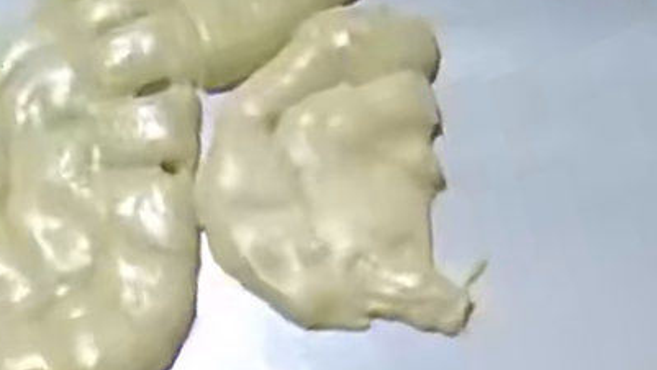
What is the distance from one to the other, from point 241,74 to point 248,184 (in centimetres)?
5.8

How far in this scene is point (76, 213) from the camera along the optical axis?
44.5cm

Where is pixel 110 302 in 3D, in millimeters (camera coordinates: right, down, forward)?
(-88, 48, 424)

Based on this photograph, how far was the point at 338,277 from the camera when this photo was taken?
0.424m

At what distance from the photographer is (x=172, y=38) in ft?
1.596

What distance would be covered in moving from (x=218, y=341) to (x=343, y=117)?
0.113 m

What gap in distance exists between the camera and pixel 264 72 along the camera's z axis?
47.4 cm

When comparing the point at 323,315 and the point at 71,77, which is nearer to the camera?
the point at 323,315

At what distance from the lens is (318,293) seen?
0.421 metres

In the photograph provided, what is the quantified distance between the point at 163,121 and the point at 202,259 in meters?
0.070

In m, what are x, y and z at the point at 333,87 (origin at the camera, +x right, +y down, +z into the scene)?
(0.003, -0.045, 0.462)

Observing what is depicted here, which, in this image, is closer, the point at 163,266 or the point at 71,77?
the point at 163,266

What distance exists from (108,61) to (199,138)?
0.200ft

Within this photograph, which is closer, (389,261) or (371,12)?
(389,261)

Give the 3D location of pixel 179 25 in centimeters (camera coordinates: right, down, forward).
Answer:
(-7.0, -7.6, 48.9)

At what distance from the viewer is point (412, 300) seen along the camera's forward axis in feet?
1.377

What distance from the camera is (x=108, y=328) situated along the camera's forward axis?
1.377 ft

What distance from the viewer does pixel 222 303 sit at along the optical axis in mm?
437

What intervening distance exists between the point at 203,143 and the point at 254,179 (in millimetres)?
31

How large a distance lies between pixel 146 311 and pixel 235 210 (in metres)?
0.056

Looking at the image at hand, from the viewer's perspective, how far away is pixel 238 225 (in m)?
0.440
